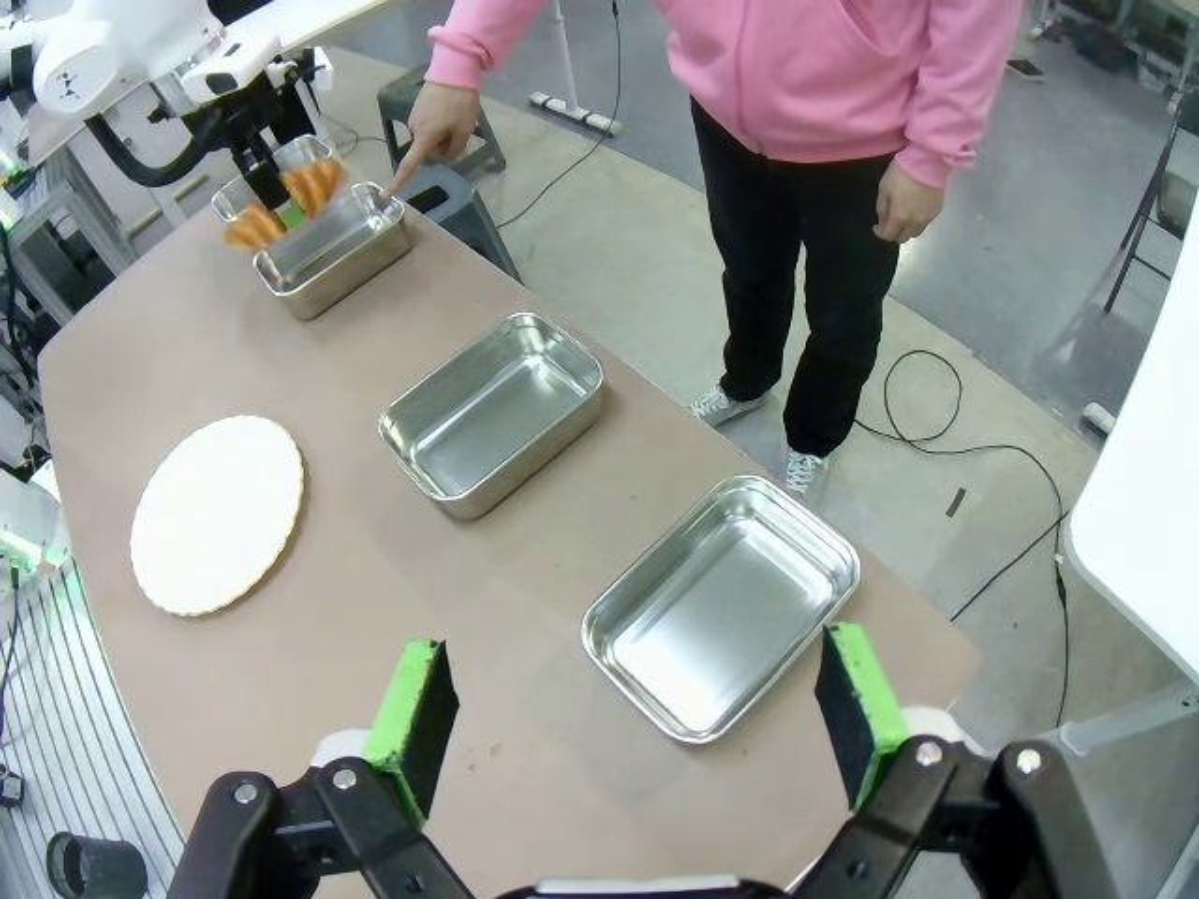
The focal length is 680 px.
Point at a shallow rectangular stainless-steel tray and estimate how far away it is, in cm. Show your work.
Location: (705, 622)
Opposite edges: (630, 697), (812, 515)
Size in the image = sqrt((812 - 630)**2 + (697 - 515)**2) = 257 px
True size ~ 18.7 cm
Depth = focal length * true size / size in the image = 680 * 18.7 / 257 = 49.5 cm
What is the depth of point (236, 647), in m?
0.54
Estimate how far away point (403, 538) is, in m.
0.57
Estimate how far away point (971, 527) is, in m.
1.41
